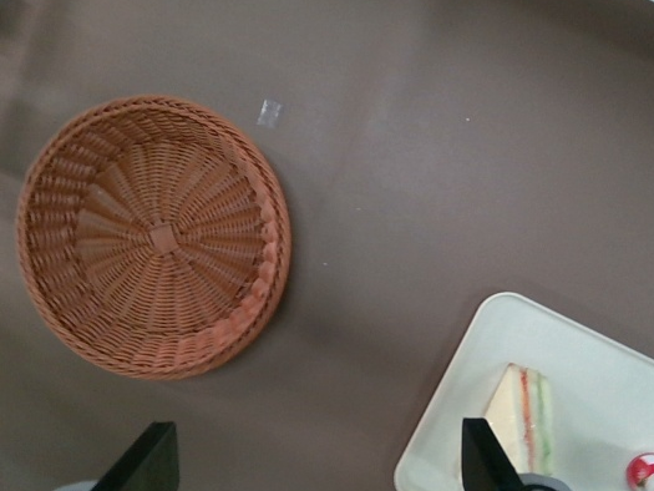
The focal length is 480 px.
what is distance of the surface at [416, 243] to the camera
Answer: 533 millimetres.
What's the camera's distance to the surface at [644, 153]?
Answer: 500 millimetres.
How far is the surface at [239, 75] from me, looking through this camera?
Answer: 548 millimetres.
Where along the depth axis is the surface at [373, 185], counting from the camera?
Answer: 536 millimetres.
